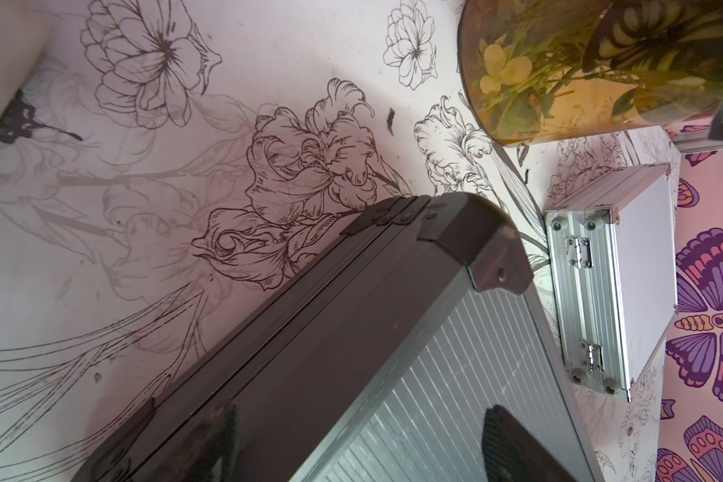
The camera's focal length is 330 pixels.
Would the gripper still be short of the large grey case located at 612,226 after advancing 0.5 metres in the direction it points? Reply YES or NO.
NO
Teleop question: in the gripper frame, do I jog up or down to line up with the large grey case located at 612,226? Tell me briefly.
Shift down.
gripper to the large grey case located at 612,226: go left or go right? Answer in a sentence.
To line up with the large grey case located at 612,226, the gripper must shift right.
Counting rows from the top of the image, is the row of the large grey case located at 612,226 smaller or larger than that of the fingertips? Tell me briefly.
The row number is smaller for the large grey case located at 612,226.
